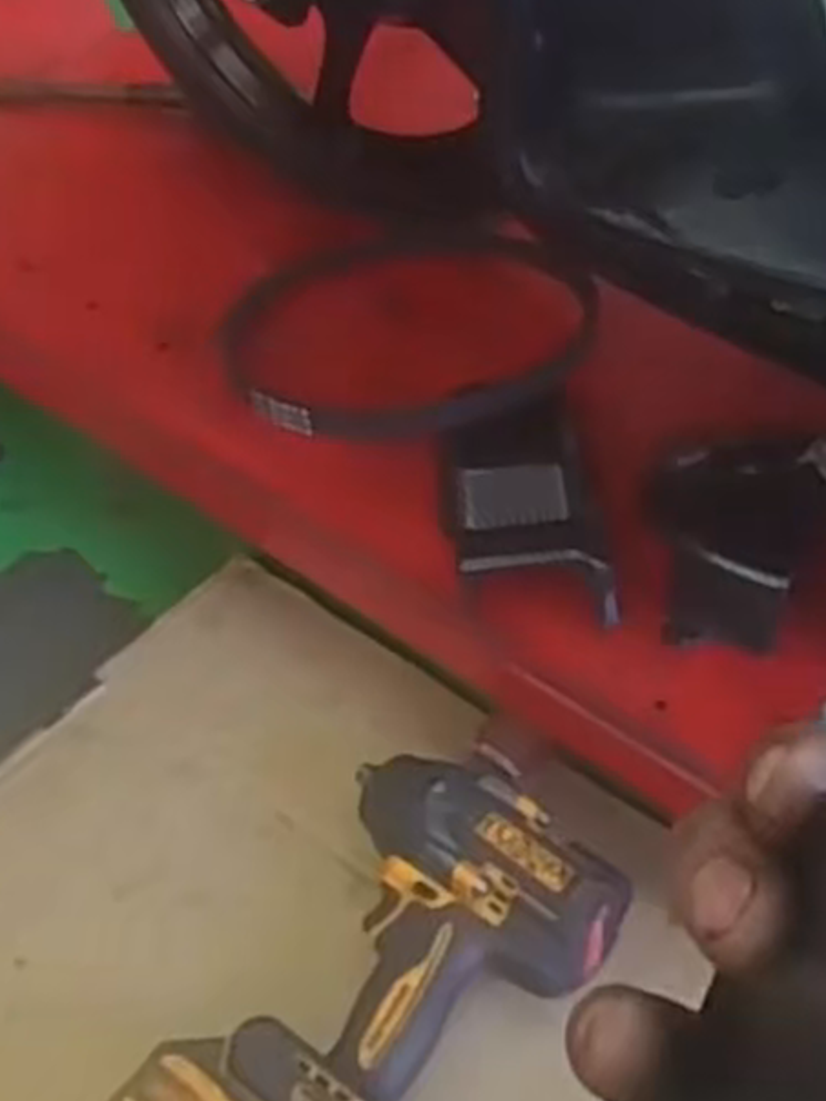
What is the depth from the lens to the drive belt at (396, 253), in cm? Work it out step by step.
Edges: (216, 339), (598, 325)
Physical span parallel to the image plane: about 26.4 cm
Span in pixels = sqrt((598 - 216)^2 + (339 - 325)^2) = 382 px
Focal length: about 1420 px
Distance from the camera = focal length * physical span / span in pixels = 1420 * 26.4 / 382 = 98.1 cm
